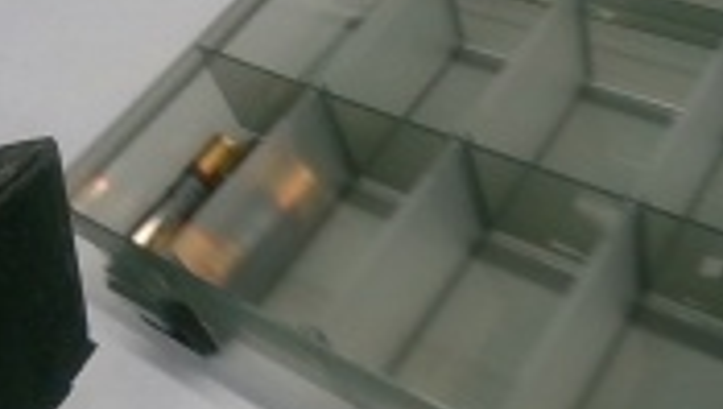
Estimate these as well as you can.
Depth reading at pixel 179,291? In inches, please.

The camera is 9 inches from pixel 179,291.

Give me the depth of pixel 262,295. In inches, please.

Maybe 10 inches.

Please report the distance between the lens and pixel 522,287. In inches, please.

About 10 inches.

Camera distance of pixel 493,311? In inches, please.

It's about 10 inches away.

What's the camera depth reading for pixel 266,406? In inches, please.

10 inches, roughly.

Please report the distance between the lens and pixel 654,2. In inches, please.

I'd estimate 9 inches.

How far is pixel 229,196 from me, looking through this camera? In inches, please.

Pixel 229,196 sits about 9 inches away.

